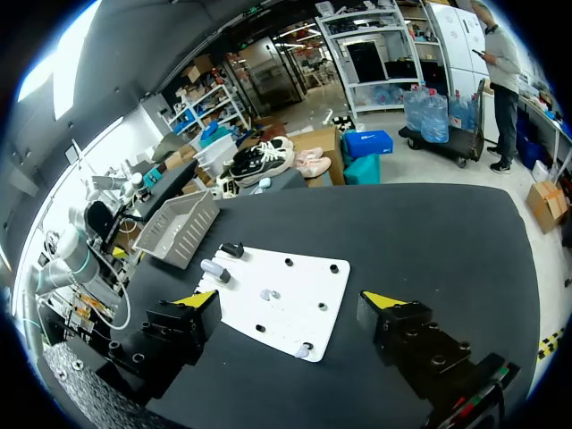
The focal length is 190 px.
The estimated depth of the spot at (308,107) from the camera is 375 cm.
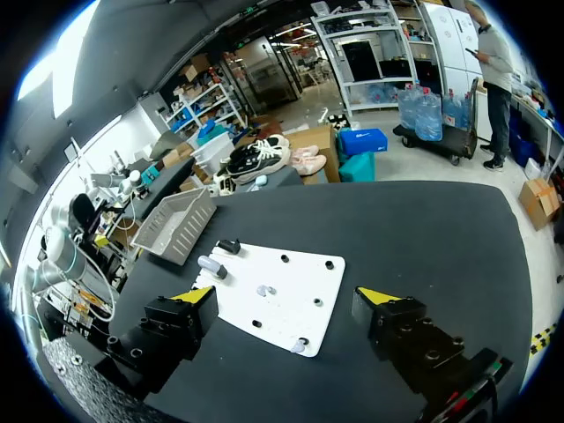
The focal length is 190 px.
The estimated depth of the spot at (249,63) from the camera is 359 cm.
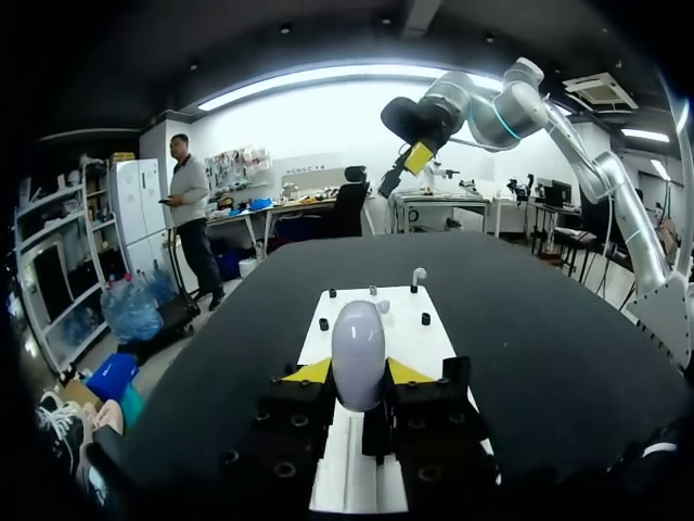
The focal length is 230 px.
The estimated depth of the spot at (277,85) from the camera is 207 cm.
